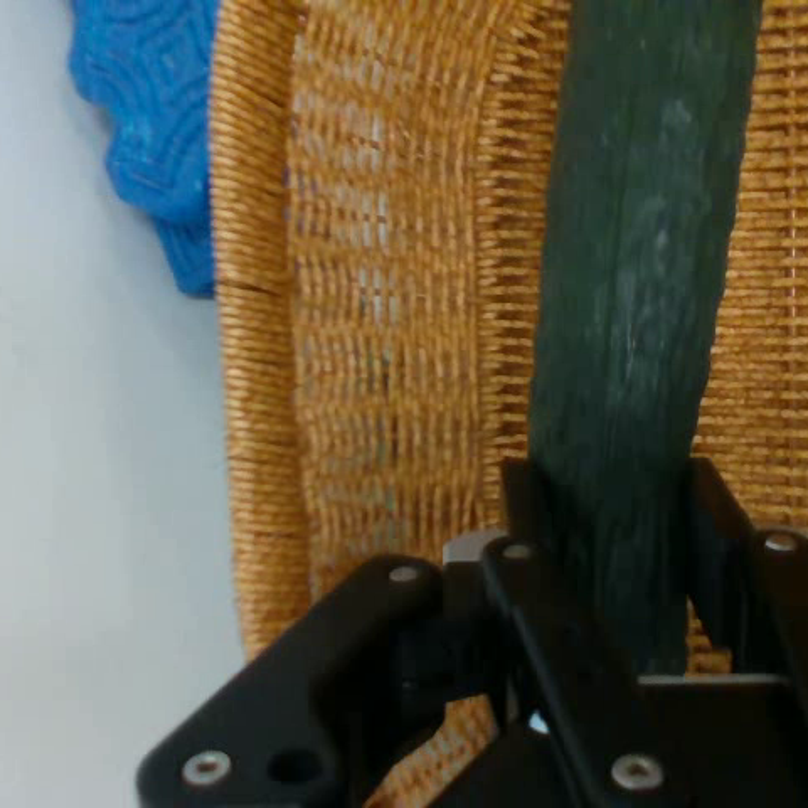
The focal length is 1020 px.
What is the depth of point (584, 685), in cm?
10.8
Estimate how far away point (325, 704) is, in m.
0.117
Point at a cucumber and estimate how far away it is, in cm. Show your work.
Location: (637, 303)
Edge pixels: (538, 316), (712, 336)
Size in the image = sqrt((712 - 538)^2 + (336 - 316)^2) = 175 px
Real size ≈ 3.1 cm
Distance = focal length * real size / size in the image = 1020 * 3.1 / 175 = 18.1 cm
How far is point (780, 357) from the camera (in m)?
0.271
